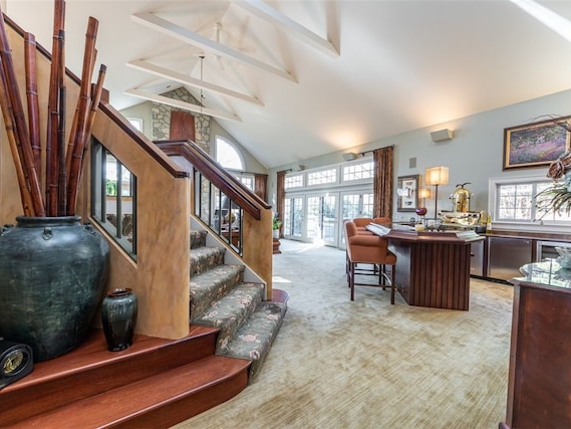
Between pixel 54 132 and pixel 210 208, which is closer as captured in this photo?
pixel 54 132

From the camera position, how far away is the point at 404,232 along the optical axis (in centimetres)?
308

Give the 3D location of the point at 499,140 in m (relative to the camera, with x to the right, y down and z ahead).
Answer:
(3.60, -1.25, 4.28)

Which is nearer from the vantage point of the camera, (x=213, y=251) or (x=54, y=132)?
(x=54, y=132)

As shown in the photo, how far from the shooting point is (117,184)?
5.45 feet

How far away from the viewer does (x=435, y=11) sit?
132 inches

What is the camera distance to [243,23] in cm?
502

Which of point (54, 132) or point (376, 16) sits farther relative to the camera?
point (376, 16)

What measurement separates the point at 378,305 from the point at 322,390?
1.67 metres

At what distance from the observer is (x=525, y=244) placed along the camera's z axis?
3.75m

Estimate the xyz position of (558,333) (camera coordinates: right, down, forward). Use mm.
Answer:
(1147, 497, 1068)

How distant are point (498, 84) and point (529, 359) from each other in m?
4.45

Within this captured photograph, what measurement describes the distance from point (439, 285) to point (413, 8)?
11.8ft

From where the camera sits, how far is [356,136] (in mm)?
6715

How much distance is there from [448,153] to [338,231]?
3.65 meters

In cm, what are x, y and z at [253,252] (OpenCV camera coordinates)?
(-34, 41, 270)

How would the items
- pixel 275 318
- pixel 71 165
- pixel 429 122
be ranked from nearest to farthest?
pixel 71 165 < pixel 275 318 < pixel 429 122

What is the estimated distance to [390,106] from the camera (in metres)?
5.30

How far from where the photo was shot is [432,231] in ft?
10.5

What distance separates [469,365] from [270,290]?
1730 mm

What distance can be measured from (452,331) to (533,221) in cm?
294

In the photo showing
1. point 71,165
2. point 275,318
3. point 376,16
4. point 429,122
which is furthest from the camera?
point 429,122

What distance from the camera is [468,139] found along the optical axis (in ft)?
15.3
